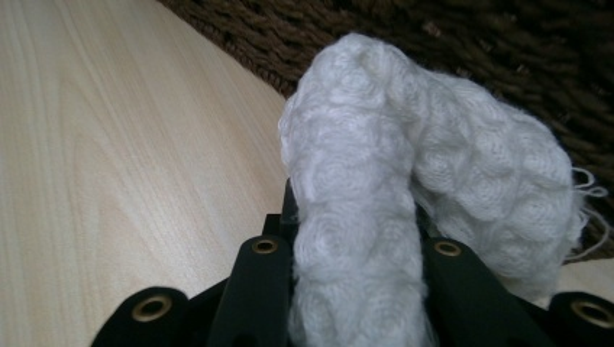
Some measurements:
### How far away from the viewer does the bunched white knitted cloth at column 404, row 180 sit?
7.2 cm.

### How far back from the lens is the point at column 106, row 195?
13.8 cm.

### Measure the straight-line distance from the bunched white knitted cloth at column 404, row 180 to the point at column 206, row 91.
12.6 cm.

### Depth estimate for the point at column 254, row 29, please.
14.0 cm.

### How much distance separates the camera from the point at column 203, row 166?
14.4 cm.

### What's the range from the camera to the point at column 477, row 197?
8.0 cm.

